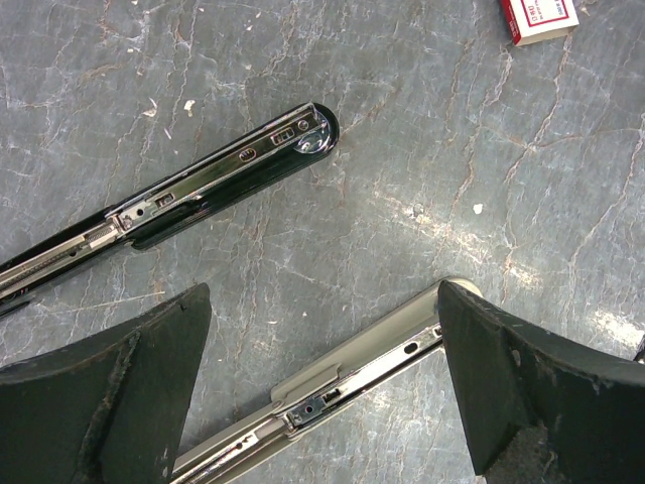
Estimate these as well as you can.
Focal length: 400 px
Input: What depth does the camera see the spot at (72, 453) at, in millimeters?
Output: 70 mm from the camera.
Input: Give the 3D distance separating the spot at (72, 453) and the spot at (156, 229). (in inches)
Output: roughly 7.3 in
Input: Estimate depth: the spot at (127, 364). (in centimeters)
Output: The camera is 8.8 cm from the spot at (127, 364).
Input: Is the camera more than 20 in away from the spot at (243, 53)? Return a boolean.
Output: false
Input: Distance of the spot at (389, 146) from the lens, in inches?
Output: That's 10.4 in.
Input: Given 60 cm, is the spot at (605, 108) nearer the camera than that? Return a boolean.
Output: true
